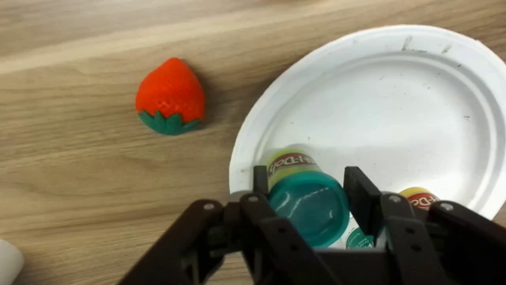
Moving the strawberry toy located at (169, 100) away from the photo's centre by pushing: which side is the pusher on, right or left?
Right

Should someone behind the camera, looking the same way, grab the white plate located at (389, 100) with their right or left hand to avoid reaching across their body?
Right

